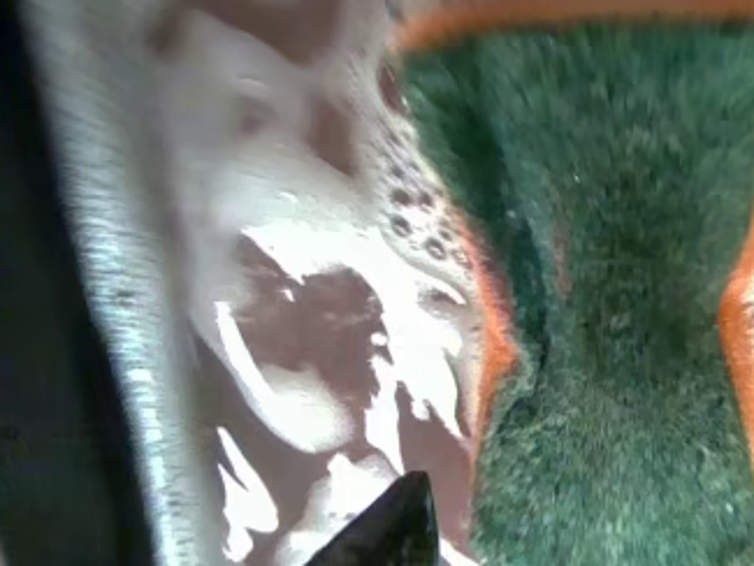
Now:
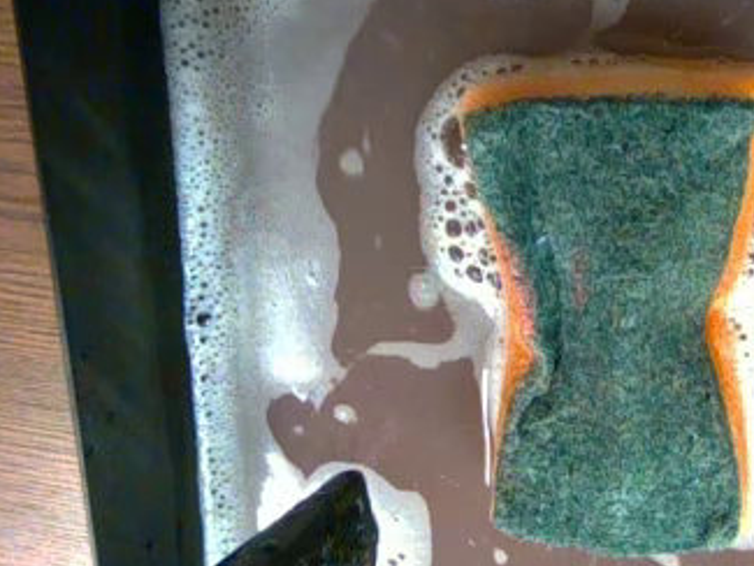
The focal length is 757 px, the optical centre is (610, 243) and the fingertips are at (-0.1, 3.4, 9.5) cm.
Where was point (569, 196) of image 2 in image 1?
[541, 156]
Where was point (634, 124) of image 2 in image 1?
[623, 58]
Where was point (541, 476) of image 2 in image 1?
[523, 495]
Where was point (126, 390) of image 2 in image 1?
[23, 402]
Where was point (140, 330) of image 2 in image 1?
[38, 305]
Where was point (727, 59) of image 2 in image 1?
out of view
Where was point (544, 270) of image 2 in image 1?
[519, 248]
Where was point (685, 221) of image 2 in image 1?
[694, 187]
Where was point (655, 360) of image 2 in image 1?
[656, 363]
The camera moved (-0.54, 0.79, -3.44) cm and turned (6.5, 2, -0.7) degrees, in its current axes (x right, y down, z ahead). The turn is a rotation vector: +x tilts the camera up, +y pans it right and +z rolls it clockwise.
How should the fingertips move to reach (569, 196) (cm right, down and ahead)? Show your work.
Match in image 1: (541, 156)
Lens distortion: small
Corrected for the turn = (541, 156) rotated by (-6.5, -2, 0.7) degrees = (515, 241)
Parallax in x = 515 - 569 = -54 px
Pixels from centre = 515 - 610 = -95 px
Depth = (focal length * move right - pixels from centre * move ahead) / parallax = (757 * (-0.54) - (-95) * (-3.44)) / (-54) = (-408.78 - 326.8) / (-54) = -735.58 / (-54) = 13.6 cm
Right of the camera = (x - centre x) * depth / focal length = (569 - 610) * 13.6 / 757 = -0.7 cm
Down from the camera = (y - centre y) * depth / focal length = (196 - 243) * 13.6 / 757 = -0.8 cm
Offset = (right, down, depth) - fingertips = (-0.7, -0.8, 13.6) - (-0.1, 3.4, 9.5) = (-0.6, -4.2, 4.1) cm
Between the fingers? no
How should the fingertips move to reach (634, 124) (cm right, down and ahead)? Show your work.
Match in image 1: (623, 58)
Lens distortion: small
Corrected for the turn = (623, 58) rotated by (-6.5, -2, 0.7) degrees = (598, 147)
Parallax in x = 598 - 634 = -36 px
Pixels from centre = 598 - 610 = -12 px
Depth = (focal length * move right - pixels from centre * move ahead) / parallax = (757 * (-0.54) - (-12) * (-3.44)) / (-36) = (-408.78 - 41.28) / (-36) = -450.06 / (-36) = 12.5 cm
Right of the camera = (x - centre x) * depth / focal length = (634 - 610) * 12.5 / 757 = 0.4 cm
Down from the camera = (y - centre y) * depth / focal length = (124 - 243) * 12.5 / 757 = -2.0 cm
Offset = (right, down, depth) - fingertips = (0.4, -2.0, 12.5) - (-0.1, 3.4, 9.5) = (0.5, -5.4, 3.0) cm
Between the fingers? no
